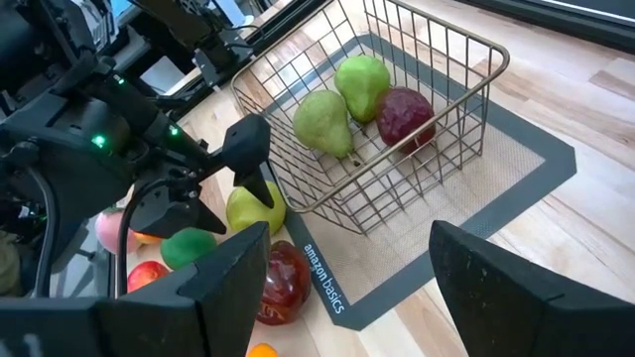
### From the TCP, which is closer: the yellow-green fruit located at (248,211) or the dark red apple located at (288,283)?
The dark red apple.

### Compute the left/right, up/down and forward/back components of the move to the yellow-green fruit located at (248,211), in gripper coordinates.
10.3 cm left, then 11.4 cm down, then 25.9 cm forward.

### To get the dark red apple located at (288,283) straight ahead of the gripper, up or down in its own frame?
Down.

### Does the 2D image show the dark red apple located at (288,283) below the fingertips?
Yes.

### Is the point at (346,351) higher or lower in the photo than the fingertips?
Lower.

